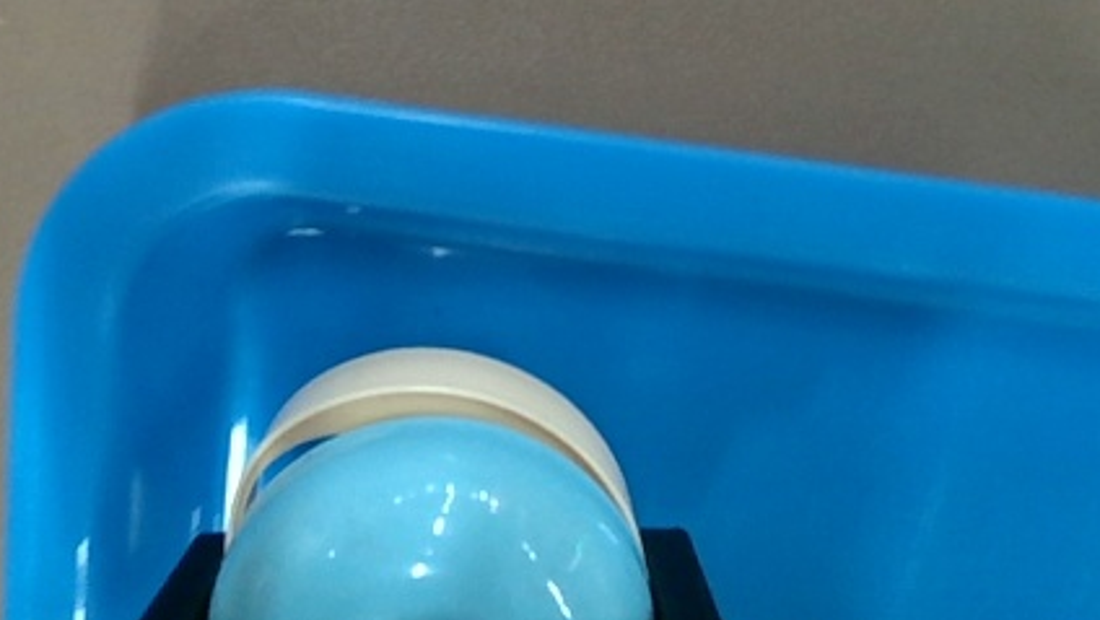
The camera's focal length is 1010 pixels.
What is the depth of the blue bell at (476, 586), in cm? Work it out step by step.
True size ≈ 5.3 cm
Endpoints: (216, 586), (649, 586)
Apparent size = 649 - 216 = 433 px
Distance = focal length * true size / apparent size = 1010 * 5.3 / 433 = 12.4 cm
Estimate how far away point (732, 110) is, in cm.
16.3
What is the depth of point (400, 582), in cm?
11.2
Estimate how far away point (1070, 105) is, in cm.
16.3
